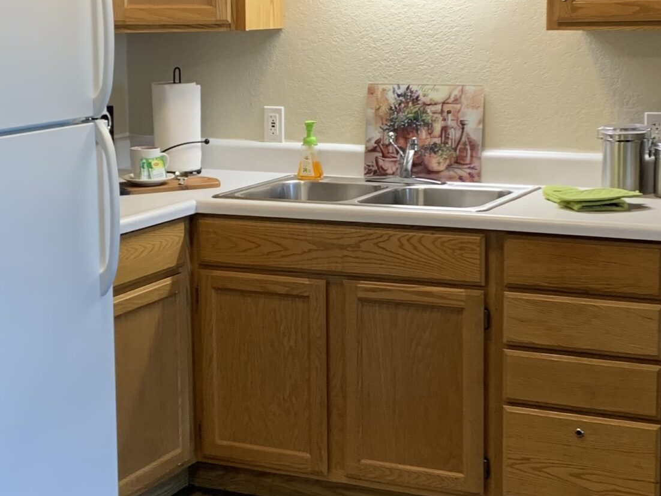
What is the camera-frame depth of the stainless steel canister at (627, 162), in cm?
367.6
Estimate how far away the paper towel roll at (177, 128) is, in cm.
433.2
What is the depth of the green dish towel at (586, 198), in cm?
348.8
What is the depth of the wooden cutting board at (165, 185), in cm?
405.1
